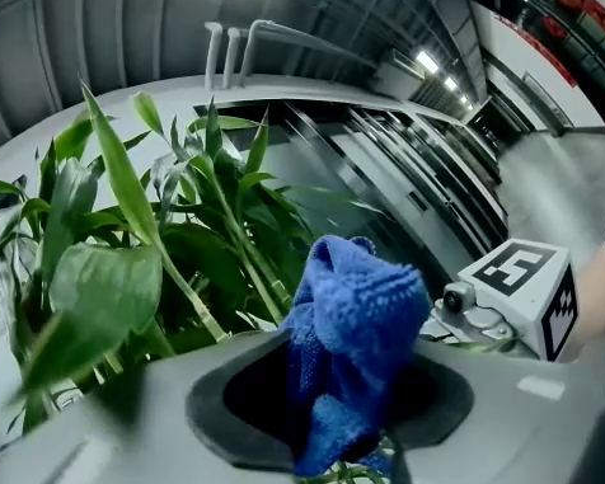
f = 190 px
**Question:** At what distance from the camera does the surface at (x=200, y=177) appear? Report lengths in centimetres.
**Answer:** Its depth is about 25 cm.

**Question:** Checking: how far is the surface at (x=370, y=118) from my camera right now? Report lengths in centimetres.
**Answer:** The surface at (x=370, y=118) sits about 180 cm away.

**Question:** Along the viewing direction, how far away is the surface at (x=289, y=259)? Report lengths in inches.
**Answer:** About 11 in from the camera.

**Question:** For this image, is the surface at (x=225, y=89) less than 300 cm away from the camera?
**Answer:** Yes

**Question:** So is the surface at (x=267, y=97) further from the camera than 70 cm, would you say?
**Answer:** Yes

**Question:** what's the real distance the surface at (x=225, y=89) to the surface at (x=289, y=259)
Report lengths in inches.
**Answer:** approx 67 in

